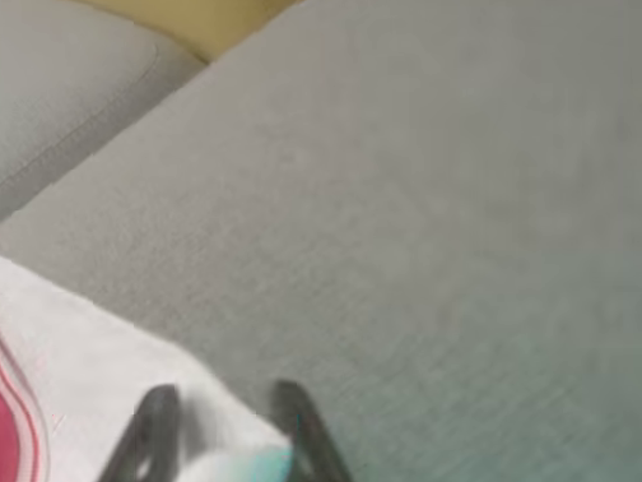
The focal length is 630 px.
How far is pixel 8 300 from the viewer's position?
14.3 centimetres

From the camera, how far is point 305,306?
7.01 inches

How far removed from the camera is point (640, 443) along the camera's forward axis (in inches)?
4.87

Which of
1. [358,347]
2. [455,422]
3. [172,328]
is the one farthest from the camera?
[172,328]

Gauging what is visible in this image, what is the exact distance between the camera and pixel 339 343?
0.536ft

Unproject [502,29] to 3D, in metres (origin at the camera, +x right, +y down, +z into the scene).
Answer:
(0.064, -0.074, 0.256)

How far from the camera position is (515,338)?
149mm

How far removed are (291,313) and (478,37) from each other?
13.9cm

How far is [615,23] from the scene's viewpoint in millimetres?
231

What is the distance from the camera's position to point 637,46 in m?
0.217

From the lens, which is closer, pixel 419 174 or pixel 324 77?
pixel 419 174

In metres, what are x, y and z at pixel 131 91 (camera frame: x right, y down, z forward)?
(-0.165, -0.130, 0.560)

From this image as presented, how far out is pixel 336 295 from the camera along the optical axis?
17.7cm

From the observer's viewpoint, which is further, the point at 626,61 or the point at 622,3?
the point at 622,3

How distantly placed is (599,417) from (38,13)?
34.81 inches

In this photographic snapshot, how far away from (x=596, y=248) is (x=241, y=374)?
3.59 inches

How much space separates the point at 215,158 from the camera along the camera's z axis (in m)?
0.268

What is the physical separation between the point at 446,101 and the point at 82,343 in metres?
0.152

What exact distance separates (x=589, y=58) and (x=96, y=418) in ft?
0.607

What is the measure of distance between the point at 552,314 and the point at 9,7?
1051 millimetres

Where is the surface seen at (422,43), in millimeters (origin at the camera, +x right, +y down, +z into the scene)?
(38, -75, 272)

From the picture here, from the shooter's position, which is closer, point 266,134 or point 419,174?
point 419,174

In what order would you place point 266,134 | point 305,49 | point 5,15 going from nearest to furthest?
point 266,134 → point 305,49 → point 5,15
